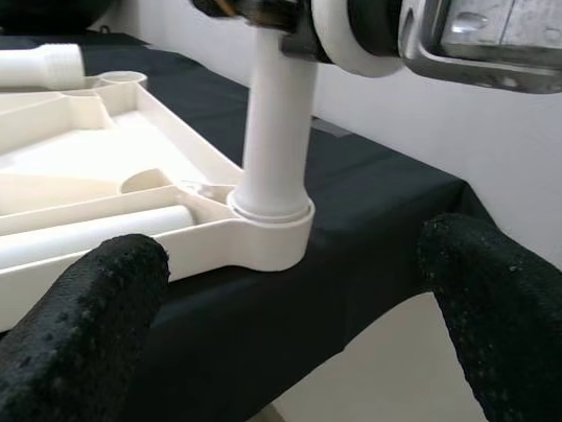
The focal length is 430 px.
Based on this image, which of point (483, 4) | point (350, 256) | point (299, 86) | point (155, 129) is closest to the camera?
point (483, 4)

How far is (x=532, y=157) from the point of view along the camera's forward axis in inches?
13.42

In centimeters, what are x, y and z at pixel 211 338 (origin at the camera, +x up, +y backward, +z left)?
(-6.7, -22.1, 3.6)

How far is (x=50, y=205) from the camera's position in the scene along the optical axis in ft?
0.860

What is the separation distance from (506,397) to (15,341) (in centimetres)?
7.7

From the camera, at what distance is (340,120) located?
1.642 ft

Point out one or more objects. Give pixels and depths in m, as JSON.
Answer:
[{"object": "leg", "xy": [276, 126], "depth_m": 0.220}]

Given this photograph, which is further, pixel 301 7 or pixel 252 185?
pixel 252 185

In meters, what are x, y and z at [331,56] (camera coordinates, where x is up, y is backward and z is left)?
(0.060, -0.165, -0.020)

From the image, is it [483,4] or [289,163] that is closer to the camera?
[483,4]

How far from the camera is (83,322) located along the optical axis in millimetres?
61

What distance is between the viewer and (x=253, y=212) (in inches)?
9.31

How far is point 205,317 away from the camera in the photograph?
21.9 centimetres

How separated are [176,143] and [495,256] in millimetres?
344

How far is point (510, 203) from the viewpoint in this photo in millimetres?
362

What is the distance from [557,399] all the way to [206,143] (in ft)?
1.008

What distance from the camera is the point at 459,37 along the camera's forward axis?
0.114 metres
